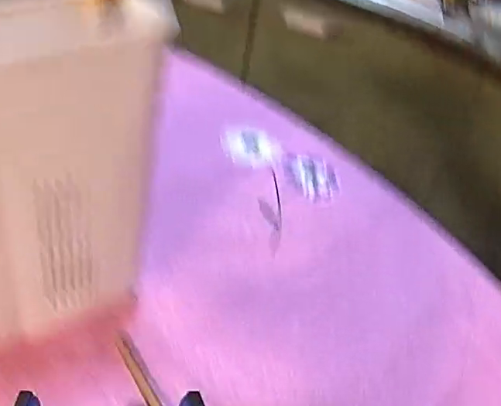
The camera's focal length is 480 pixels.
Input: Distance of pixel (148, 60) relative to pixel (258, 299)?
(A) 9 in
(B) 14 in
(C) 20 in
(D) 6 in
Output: D
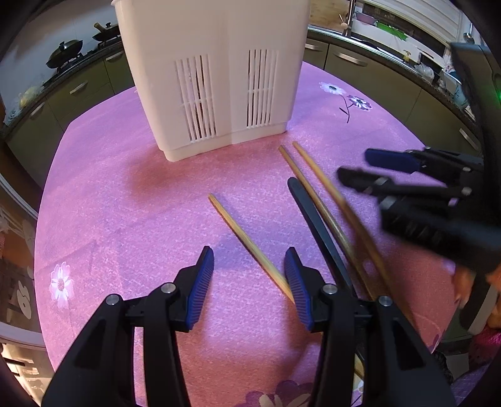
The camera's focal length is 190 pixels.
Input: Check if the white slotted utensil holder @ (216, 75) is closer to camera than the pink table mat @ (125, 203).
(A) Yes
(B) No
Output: A
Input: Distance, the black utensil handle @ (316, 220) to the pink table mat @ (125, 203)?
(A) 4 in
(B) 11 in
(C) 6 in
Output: C
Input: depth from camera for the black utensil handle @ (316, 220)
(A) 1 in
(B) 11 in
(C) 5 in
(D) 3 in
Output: C
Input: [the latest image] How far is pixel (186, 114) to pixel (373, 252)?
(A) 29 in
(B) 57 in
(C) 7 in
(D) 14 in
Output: C
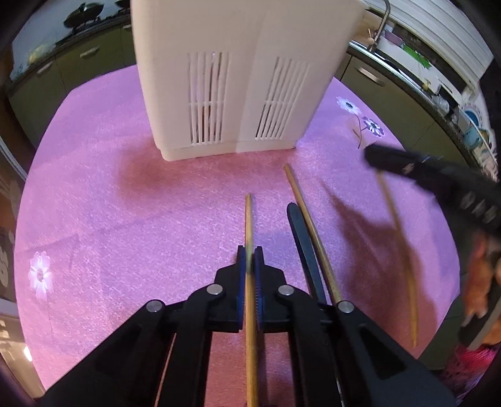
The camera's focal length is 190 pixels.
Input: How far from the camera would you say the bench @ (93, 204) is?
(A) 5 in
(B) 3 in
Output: A
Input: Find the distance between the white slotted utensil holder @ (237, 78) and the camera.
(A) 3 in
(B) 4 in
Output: B
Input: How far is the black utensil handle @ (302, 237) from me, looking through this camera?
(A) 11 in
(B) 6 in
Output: B
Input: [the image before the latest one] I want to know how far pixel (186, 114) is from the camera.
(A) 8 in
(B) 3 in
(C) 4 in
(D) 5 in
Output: D
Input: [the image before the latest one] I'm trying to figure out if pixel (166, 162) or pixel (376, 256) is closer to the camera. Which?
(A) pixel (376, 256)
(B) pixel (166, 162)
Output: A
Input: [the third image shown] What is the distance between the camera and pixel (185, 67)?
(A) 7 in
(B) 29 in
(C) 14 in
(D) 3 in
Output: D
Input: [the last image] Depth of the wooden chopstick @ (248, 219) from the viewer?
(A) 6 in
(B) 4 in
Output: A
